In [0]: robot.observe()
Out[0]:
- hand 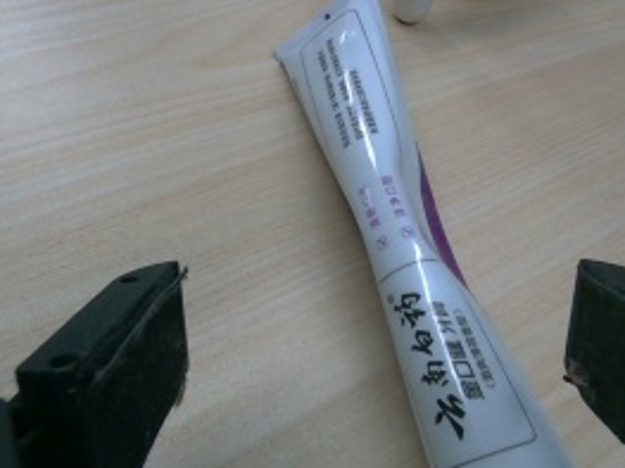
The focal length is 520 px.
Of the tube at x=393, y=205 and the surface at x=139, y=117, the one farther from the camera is the surface at x=139, y=117.
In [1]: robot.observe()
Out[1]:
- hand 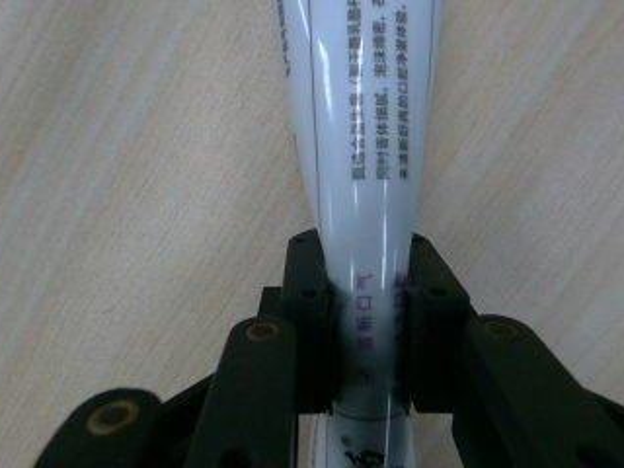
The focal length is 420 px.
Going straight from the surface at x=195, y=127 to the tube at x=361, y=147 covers 5.1 cm.
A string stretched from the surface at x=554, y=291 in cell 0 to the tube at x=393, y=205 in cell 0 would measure 6.6 cm.
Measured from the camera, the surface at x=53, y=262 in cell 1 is 11.6 cm away.
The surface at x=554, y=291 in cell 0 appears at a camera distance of 16.0 cm.
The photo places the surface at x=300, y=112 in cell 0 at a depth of 19.2 cm.
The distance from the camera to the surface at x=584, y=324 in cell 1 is 11.1 cm.
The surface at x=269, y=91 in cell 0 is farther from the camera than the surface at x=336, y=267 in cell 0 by 4.2 cm.
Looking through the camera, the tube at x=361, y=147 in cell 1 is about 7.5 cm away.
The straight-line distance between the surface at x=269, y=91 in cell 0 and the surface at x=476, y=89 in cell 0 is 8.8 cm.
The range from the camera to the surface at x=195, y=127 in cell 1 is 10.8 cm.
